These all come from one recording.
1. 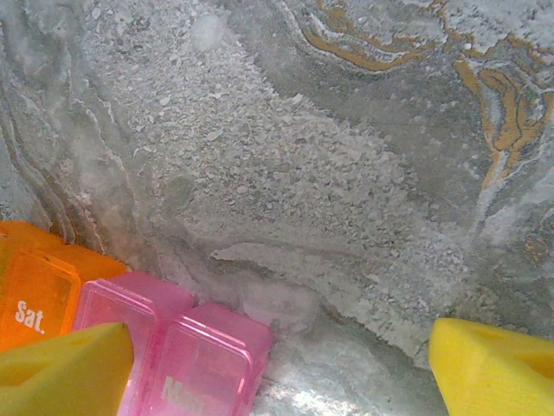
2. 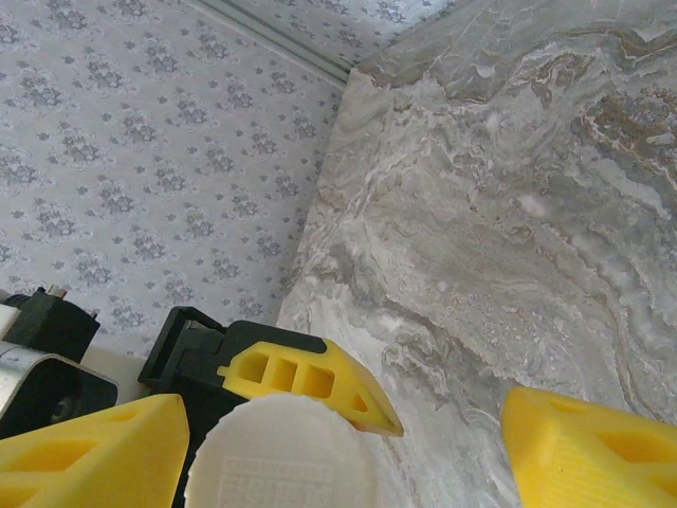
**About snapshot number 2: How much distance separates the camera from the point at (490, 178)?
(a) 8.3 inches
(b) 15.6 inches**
b

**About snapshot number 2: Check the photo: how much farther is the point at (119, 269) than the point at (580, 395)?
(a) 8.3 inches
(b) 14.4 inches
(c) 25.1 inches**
b

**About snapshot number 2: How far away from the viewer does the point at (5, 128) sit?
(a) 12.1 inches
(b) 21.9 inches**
b

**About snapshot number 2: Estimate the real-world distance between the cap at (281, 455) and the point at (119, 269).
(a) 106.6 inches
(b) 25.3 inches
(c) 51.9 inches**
b

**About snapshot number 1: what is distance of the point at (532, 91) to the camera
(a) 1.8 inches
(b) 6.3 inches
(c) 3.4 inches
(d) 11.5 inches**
c

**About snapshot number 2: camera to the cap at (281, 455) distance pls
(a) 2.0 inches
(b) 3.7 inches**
b

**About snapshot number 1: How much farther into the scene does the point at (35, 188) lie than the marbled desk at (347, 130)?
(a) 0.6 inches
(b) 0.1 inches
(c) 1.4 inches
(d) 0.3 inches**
c

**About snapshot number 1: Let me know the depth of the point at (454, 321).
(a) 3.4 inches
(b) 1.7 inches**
a

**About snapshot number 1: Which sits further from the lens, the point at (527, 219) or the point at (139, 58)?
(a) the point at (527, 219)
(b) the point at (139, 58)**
b

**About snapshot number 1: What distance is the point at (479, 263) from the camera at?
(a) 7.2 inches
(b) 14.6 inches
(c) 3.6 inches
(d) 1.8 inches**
c

